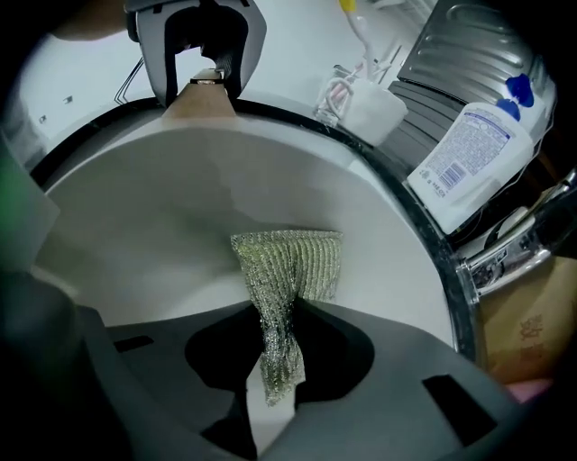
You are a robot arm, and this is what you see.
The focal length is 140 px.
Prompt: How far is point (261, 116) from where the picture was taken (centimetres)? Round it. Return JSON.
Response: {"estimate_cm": 13}

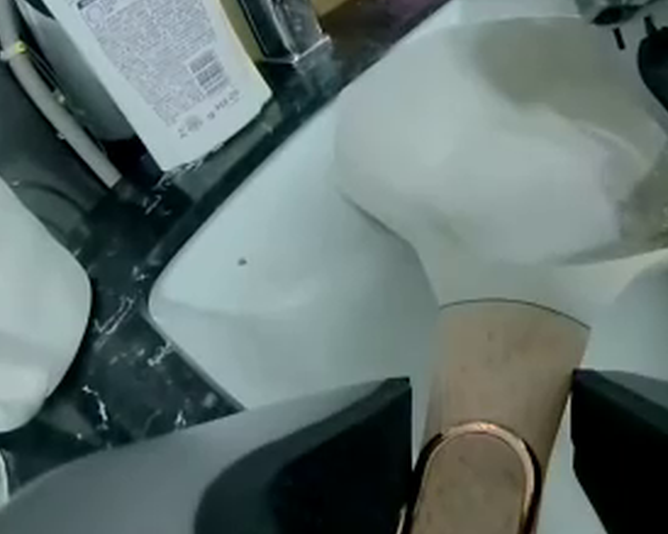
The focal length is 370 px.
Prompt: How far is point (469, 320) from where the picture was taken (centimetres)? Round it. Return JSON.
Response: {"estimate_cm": 12}

